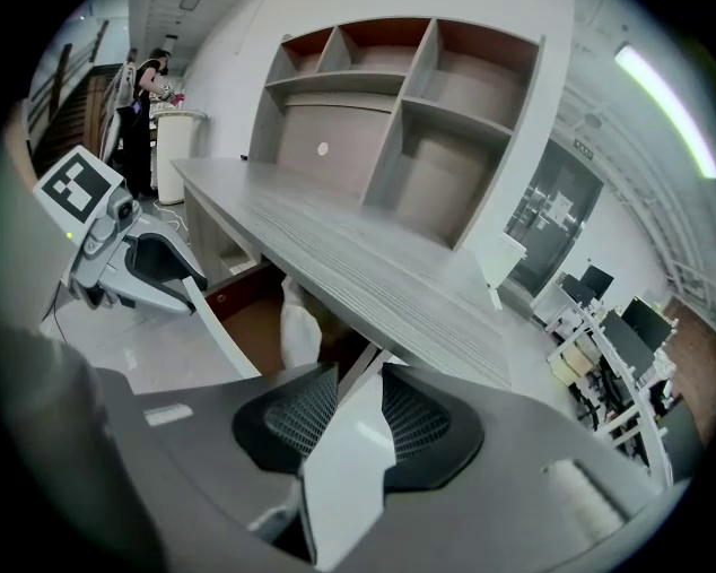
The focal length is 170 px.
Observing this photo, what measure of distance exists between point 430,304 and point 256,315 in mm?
227

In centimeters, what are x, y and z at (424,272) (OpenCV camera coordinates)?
(7.5, -1.5, 18.5)

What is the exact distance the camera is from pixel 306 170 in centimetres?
59.6

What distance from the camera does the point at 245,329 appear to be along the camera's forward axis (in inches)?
8.07

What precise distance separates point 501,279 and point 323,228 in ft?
3.13

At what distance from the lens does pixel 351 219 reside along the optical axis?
0.26m

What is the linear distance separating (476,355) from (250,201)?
11.89 inches

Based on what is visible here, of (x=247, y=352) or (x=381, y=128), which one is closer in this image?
(x=247, y=352)

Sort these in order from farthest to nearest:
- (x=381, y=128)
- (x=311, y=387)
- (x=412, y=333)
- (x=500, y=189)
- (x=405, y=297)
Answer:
1. (x=381, y=128)
2. (x=500, y=189)
3. (x=405, y=297)
4. (x=412, y=333)
5. (x=311, y=387)

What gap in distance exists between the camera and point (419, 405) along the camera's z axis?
0.230 ft

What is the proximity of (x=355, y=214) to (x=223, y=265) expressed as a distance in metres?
0.73

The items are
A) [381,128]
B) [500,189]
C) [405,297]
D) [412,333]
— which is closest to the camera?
[412,333]

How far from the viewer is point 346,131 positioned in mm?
456

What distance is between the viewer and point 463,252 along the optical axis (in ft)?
1.22

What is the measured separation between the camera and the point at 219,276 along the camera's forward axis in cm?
74.7

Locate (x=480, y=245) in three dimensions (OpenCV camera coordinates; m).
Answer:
(0.340, -0.111, 0.406)

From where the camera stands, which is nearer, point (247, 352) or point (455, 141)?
point (247, 352)

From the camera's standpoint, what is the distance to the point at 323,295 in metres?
0.11

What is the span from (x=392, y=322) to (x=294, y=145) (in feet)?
2.73

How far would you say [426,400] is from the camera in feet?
0.22

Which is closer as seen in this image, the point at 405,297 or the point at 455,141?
the point at 405,297

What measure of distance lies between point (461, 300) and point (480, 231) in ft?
1.18

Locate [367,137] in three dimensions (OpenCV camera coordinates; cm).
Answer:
(3.1, -47.3, 43.5)
